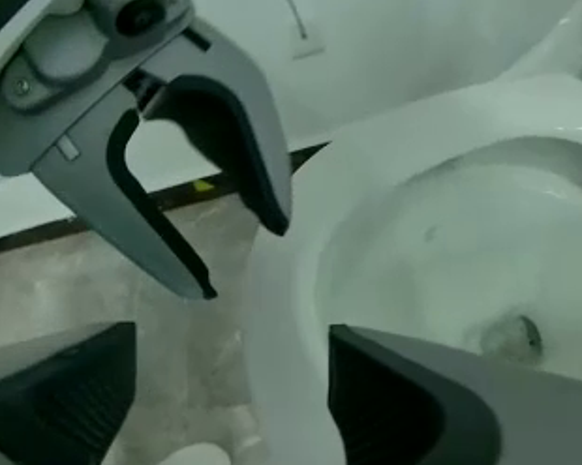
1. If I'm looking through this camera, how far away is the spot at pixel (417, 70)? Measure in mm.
about 714mm
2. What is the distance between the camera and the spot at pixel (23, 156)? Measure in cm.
about 8.1cm
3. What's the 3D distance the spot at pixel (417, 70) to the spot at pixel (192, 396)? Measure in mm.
about 991mm
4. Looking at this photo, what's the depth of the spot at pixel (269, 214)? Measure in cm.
about 15.2cm
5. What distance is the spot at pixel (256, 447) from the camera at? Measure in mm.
about 464mm
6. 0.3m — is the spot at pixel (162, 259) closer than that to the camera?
yes
